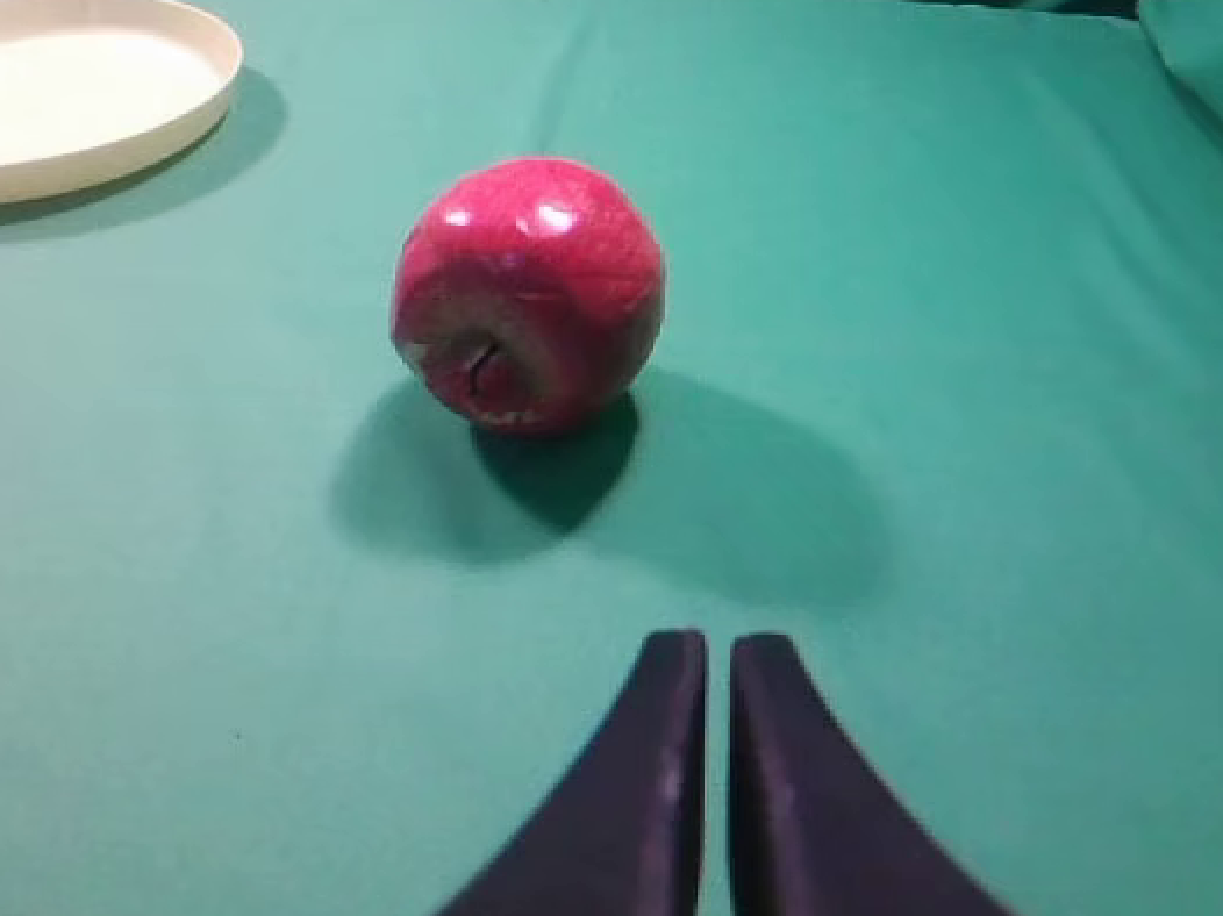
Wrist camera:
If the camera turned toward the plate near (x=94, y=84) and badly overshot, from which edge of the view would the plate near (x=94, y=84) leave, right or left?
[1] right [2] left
1

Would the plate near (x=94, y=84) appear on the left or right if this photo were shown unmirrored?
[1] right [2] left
2

